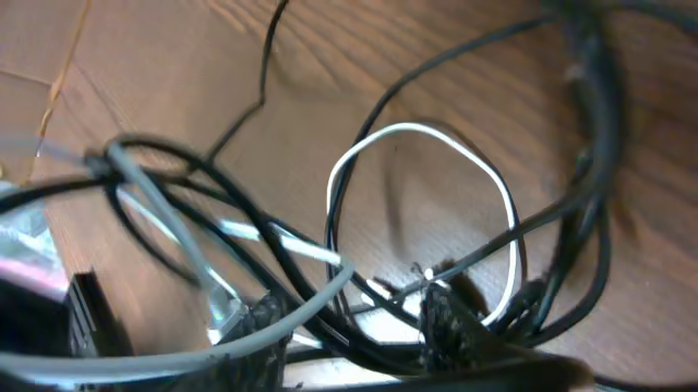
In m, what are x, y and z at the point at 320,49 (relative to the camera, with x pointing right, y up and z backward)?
(-0.021, 0.119, -0.290)

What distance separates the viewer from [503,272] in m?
0.195

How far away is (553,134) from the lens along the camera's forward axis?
0.618 ft

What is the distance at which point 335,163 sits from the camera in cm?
26.9

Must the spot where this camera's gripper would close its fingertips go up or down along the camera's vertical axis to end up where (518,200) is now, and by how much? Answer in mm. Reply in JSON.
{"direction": "up", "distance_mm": 31}

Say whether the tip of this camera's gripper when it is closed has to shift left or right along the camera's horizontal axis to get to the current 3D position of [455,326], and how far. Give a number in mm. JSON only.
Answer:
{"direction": "right", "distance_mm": 25}

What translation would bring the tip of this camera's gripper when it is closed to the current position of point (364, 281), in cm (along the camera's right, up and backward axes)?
(1.3, -2.5, -14.9)

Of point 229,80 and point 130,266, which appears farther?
point 130,266

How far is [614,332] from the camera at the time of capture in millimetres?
165

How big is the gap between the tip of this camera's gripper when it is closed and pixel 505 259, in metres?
0.134

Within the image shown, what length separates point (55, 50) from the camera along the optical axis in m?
0.620

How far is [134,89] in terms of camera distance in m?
0.474

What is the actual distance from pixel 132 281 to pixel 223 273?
173 millimetres

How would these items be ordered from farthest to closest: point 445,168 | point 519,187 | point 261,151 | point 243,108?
point 243,108
point 261,151
point 445,168
point 519,187

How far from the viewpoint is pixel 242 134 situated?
33.5cm

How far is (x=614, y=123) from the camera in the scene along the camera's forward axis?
17.4cm

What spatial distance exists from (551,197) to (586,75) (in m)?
0.066

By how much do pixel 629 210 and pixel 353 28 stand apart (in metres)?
0.215

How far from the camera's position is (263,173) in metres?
0.313

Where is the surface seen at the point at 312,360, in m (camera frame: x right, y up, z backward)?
(-0.025, -0.124, -0.262)

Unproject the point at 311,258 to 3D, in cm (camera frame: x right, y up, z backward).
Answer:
(-2.6, -4.9, -27.2)

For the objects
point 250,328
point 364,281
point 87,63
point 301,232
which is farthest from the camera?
point 87,63

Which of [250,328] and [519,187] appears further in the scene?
[519,187]

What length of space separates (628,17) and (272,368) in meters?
0.224

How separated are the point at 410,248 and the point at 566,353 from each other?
0.319 ft

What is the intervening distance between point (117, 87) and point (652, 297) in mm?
618

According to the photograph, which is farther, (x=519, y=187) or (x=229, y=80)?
(x=229, y=80)
